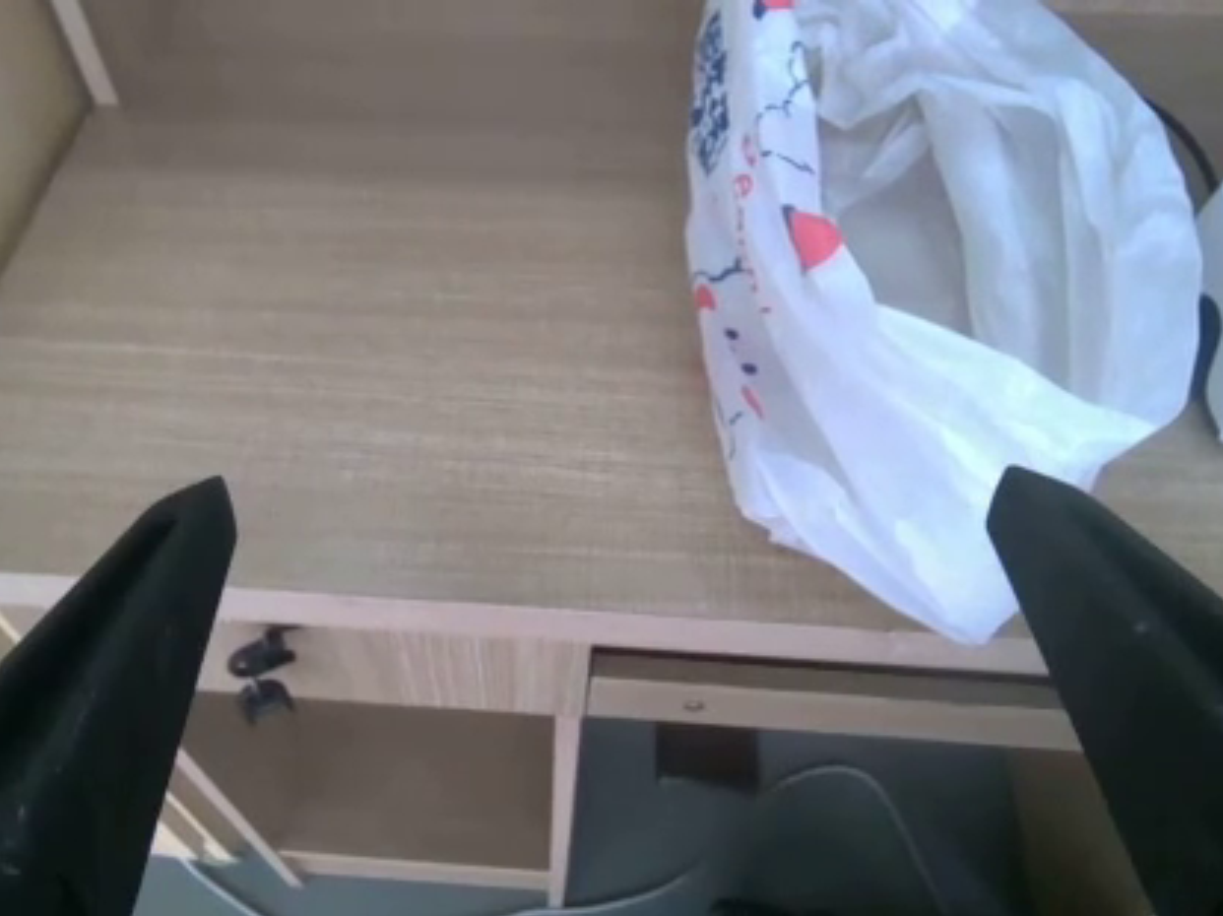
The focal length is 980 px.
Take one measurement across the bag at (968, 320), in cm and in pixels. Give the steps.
True size ≈ 18.8 cm
Edges: (701, 320), (1194, 320)
Apparent size = 1194 - 701 = 493 px
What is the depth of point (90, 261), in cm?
50.3
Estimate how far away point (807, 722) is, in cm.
50.8
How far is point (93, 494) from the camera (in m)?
0.423
